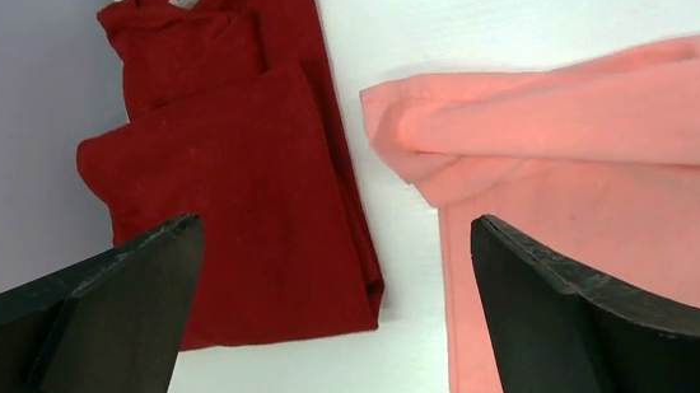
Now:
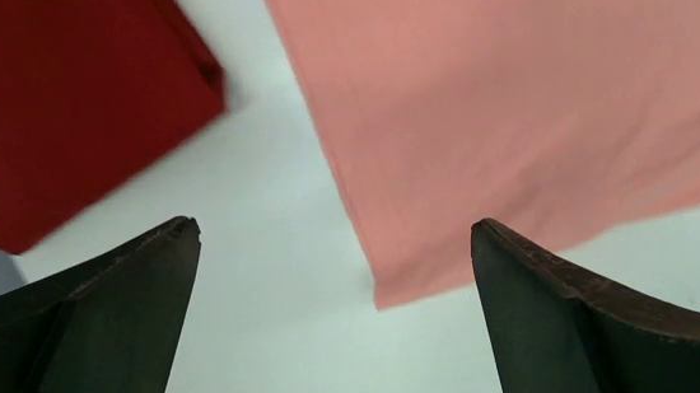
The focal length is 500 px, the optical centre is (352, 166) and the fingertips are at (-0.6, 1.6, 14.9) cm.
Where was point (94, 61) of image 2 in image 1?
[282, 244]
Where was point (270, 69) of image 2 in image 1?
[425, 297]
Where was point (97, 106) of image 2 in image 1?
[271, 277]
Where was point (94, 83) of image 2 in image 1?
[276, 260]
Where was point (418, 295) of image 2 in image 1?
out of view
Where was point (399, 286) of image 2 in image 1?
out of view
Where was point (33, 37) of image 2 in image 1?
[242, 208]
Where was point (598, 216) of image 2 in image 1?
out of view
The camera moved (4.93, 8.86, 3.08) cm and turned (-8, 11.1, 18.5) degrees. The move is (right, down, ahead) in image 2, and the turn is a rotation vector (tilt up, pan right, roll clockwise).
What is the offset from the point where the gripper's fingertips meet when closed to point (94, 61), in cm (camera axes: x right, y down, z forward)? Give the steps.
In image 1: (282, 244)
Lens distortion: small
With the camera's turn undone = (282, 244) rotated by (8, -11.1, -18.5) degrees = (201, 211)
Shift in y = 211 - 61 = 150 px
Pixels from centre = 211 - 166 = 45 px
Depth = (focal length * move down - pixels from centre * move ahead) / shift = (500 * 8.86 - 45 * 3.08) / 150 = (4430 - 138.6) / 150 = 4291.4 / 150 = 28.6 cm
Right of the camera: about -14.9 cm
Down from the camera: about -6.1 cm
Offset = (right, down, depth) - fingertips = (-14.9, -6.1, 28.6) - (-0.6, 1.6, 14.9) = (-14.3, -7.7, 13.7) cm
Is that point where the fingertips would close? no
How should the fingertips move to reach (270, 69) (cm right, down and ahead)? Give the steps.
In image 1: (425, 297)
Lens distortion: small
With the camera's turn undone = (425, 297) rotated by (8, -11.1, -18.5) degrees = (354, 211)
Shift in y = 211 - 69 = 142 px
Pixels from centre = 211 - 166 = 45 px
Depth = (focal length * move down - pixels from centre * move ahead) / shift = (500 * 8.86 - 45 * 3.08) / 142 = (4430 - 138.6) / 142 = 4291.4 / 142 = 30.2 cm
Right of the camera = (x - centre x) * depth / focal length = (270 - 352) * 30.2 / 500 = -5.0 cm
Down from the camera = (y - centre y) * depth / focal length = (69 - 166) * 30.2 / 500 = -5.9 cm
Offset = (right, down, depth) - fingertips = (-5.0, -5.9, 30.2) - (-0.6, 1.6, 14.9) = (-4.4, -7.5, 15.3) cm
Is that point where the fingertips would close? no
